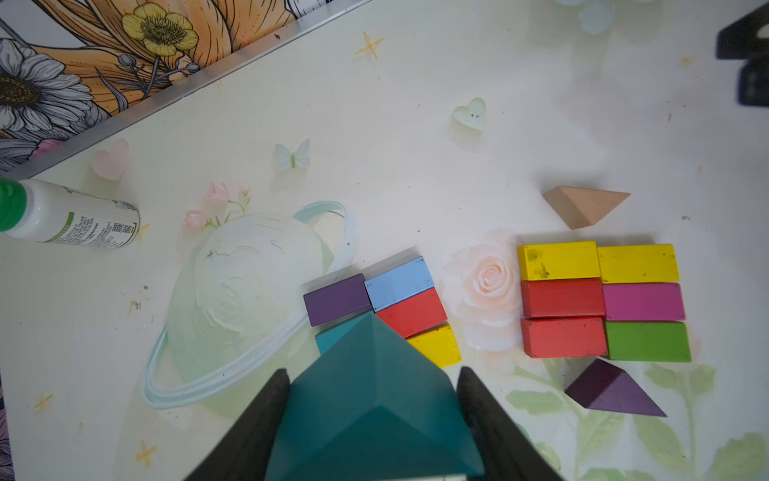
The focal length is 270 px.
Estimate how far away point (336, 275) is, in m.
0.280
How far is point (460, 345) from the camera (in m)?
0.257
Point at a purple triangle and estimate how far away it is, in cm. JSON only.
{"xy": [604, 389], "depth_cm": 21.5}
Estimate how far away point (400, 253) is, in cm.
27.6
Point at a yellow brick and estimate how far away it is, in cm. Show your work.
Location: (631, 264)
Edges: (637, 246), (639, 282)
Apparent size = sqrt((639 - 637)^2 + (282 - 246)^2) = 36 px
Real size: about 3.0 cm
Distance = focal length * real size / apparent size = 270 * 3.0 / 36 = 22.5 cm
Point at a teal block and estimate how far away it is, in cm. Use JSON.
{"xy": [372, 421], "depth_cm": 6.5}
